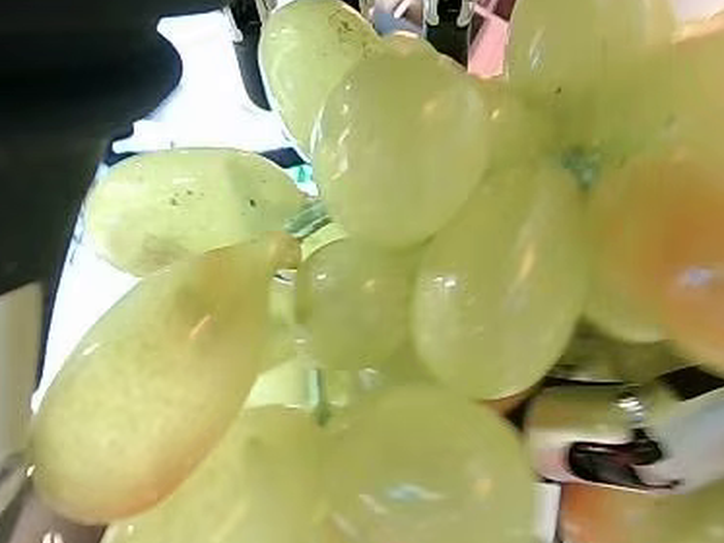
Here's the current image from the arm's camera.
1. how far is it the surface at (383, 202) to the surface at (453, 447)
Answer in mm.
36 mm
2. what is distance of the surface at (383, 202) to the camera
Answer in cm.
7.7 cm
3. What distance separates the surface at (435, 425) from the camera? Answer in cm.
8.7 cm
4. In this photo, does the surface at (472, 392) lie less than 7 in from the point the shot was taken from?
Yes
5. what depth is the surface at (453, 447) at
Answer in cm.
8.6 cm
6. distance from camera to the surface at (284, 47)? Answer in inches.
4.3 in
